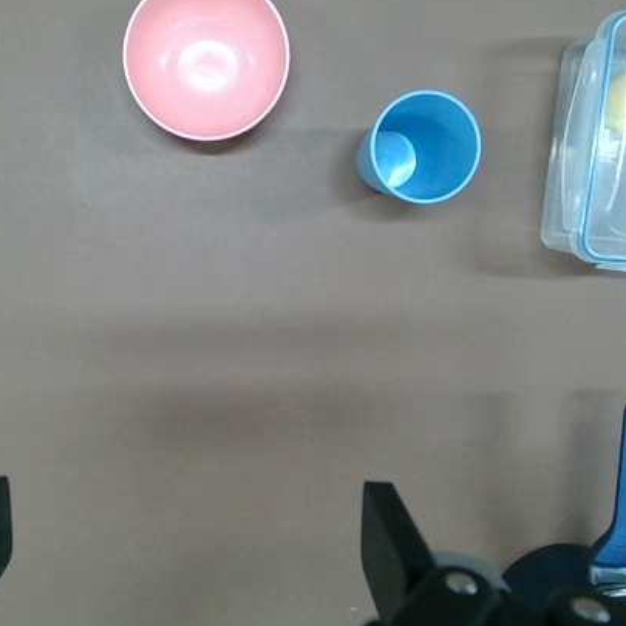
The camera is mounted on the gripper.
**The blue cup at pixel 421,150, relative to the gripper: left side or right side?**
right

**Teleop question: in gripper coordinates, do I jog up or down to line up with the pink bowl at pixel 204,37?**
up

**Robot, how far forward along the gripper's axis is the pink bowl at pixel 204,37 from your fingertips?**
384 millimetres

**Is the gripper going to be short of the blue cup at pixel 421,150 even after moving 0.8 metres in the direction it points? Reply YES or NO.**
NO

